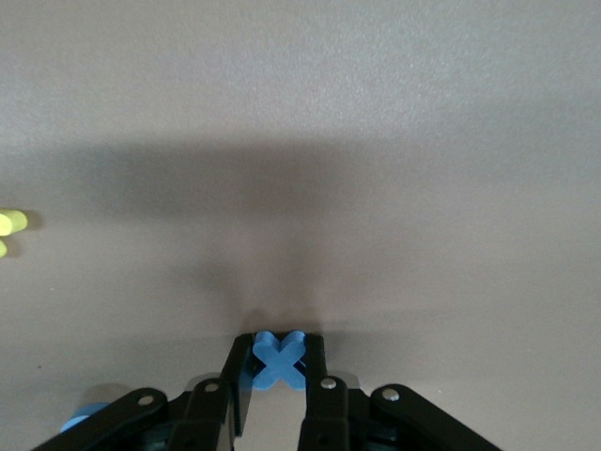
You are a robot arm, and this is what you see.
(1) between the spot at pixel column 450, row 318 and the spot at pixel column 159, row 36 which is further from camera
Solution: spot at pixel column 450, row 318
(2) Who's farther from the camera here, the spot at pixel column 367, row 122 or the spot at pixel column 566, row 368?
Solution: spot at pixel column 566, row 368
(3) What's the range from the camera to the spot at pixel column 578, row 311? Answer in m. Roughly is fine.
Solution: 0.16
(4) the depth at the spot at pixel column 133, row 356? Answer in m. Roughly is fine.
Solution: 0.16
